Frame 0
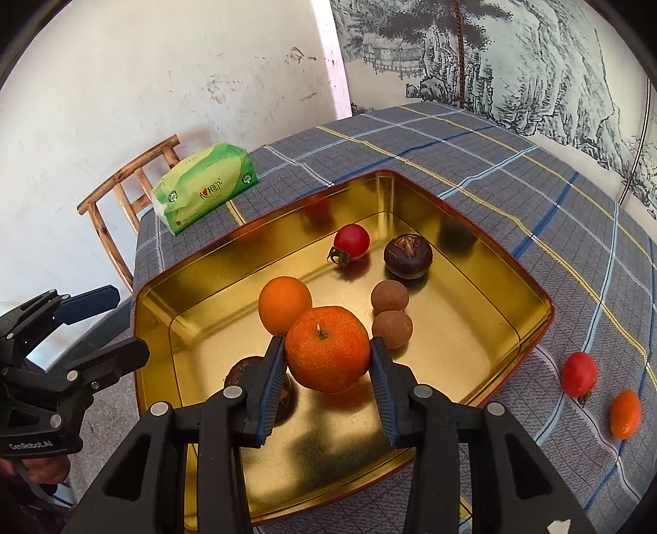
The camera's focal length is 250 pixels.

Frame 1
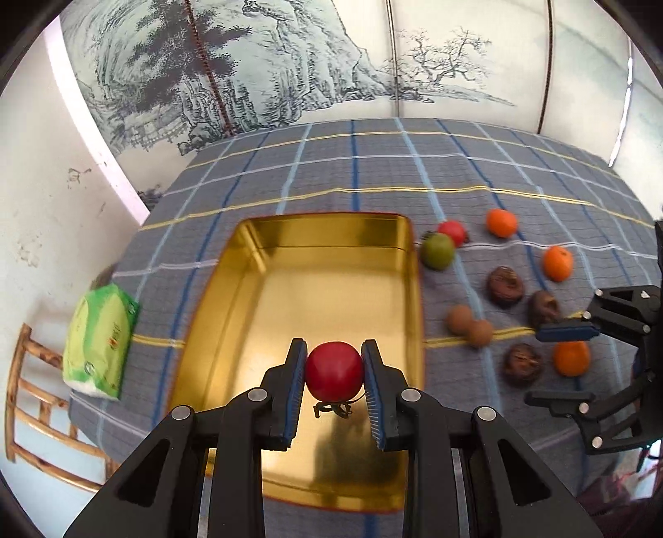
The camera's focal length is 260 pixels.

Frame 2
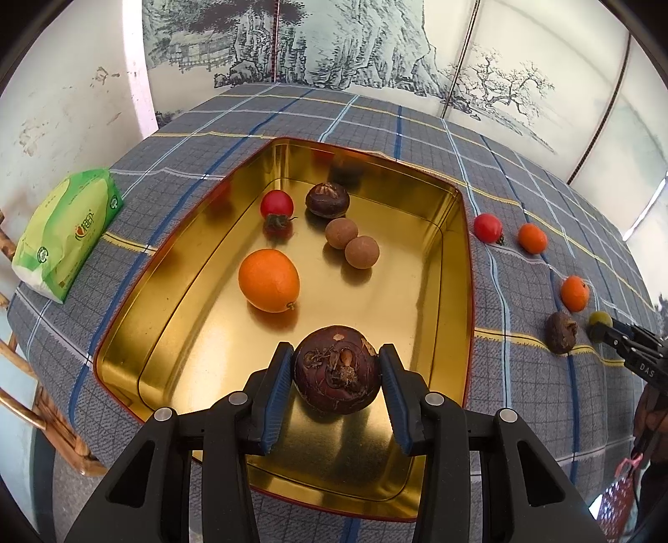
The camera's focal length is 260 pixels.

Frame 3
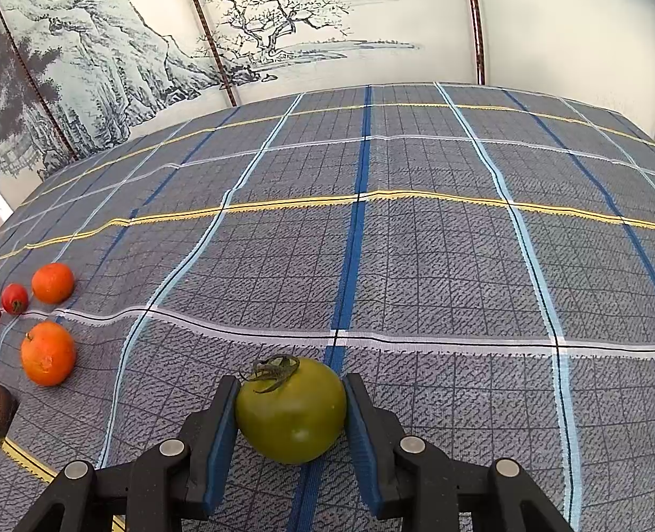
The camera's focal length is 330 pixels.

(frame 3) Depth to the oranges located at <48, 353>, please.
13.4 centimetres
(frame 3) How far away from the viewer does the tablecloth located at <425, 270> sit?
16.5 centimetres
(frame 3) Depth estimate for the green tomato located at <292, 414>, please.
9.1 centimetres
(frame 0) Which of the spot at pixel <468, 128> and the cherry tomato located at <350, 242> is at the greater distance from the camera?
the spot at pixel <468, 128>
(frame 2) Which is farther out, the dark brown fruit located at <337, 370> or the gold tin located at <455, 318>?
the gold tin
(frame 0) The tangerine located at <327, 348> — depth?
10.2 centimetres
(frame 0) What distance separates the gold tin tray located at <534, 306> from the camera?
11.4 centimetres
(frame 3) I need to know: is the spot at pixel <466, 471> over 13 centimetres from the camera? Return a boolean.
false
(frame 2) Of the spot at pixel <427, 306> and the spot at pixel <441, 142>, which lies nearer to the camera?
the spot at pixel <427, 306>
